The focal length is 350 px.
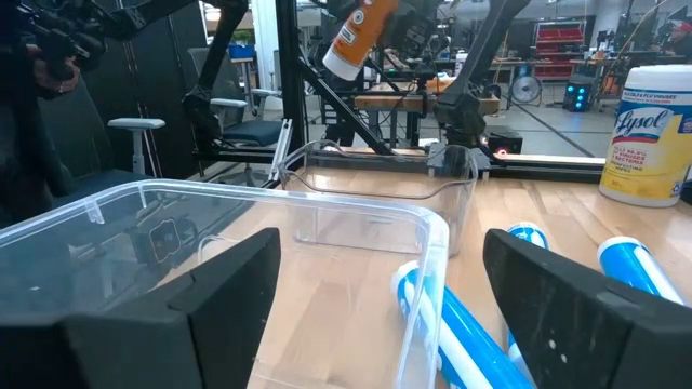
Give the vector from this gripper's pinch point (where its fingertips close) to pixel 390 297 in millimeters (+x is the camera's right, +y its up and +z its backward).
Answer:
(37, -90, -266)

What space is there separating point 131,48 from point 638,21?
4.99 meters

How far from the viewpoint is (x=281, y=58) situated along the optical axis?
0.74 m

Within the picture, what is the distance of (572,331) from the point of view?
70mm

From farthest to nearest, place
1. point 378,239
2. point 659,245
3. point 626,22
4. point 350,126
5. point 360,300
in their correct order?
point 626,22 → point 350,126 → point 659,245 → point 360,300 → point 378,239

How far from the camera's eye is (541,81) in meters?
4.41

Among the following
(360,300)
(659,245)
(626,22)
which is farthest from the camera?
(626,22)

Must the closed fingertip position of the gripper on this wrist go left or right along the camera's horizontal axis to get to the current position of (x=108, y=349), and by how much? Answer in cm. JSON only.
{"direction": "left", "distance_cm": 3.9}

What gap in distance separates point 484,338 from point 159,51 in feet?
8.41

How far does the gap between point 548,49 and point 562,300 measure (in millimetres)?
5196

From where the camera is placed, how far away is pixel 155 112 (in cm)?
220.9

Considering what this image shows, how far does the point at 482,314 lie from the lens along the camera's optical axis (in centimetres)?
34.8

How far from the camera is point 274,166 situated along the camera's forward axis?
75.3 centimetres

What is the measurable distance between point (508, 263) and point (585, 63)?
17.304 ft

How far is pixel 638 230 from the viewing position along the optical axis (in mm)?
501

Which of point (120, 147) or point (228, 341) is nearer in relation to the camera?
point (228, 341)

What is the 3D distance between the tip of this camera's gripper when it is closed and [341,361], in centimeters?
22.4

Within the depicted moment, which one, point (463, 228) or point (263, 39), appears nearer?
point (463, 228)

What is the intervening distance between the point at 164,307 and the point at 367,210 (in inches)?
7.23

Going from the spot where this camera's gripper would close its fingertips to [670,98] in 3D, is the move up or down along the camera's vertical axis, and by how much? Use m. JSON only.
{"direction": "up", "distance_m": 0.160}

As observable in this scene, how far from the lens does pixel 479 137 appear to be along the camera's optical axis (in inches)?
27.89

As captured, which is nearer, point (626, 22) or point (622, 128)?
point (622, 128)

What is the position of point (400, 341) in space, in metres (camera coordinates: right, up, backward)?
(0.049, -0.132, -0.315)

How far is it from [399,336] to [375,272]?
0.10 m

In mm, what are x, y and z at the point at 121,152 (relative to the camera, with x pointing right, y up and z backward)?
(-1162, 223, -1801)

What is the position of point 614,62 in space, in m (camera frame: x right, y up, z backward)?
(3.143, 1.568, -4.066)

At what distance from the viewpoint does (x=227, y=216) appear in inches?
11.19
